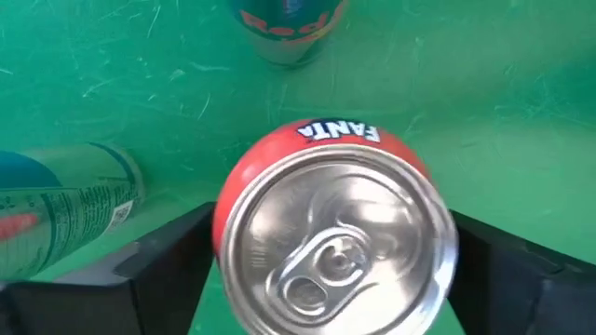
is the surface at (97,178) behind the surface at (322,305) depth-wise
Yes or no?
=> Yes.
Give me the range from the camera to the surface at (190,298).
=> 84 mm.
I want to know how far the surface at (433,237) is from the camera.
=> 76 mm.
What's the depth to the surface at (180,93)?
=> 184 mm.
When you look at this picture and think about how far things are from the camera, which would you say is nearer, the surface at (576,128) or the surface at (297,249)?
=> The surface at (297,249).
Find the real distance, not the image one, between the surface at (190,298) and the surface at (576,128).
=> 239 mm.
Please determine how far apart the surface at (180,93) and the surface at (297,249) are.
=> 146 mm.
